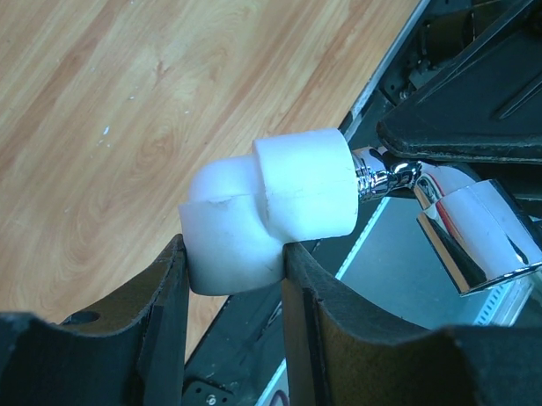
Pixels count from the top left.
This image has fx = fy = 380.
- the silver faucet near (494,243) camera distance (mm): 107
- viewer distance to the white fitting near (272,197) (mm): 117
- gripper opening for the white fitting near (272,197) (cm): 5.7
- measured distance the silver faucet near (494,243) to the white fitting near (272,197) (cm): 6.5
